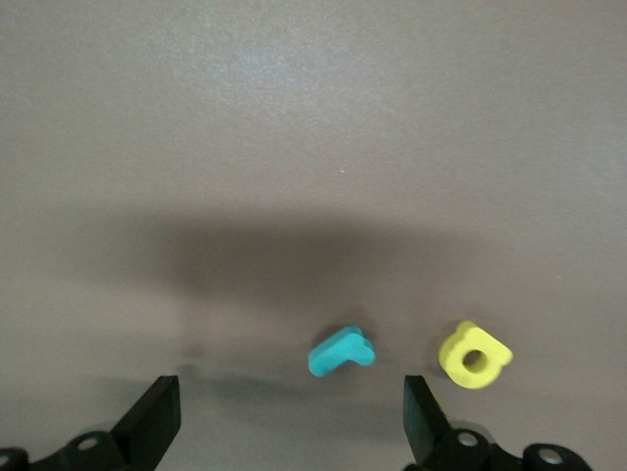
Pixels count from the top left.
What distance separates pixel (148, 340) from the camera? Roughly 15 centimeters.
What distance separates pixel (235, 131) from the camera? Roughly 14 centimeters.
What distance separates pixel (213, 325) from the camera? Roughly 15 centimeters.
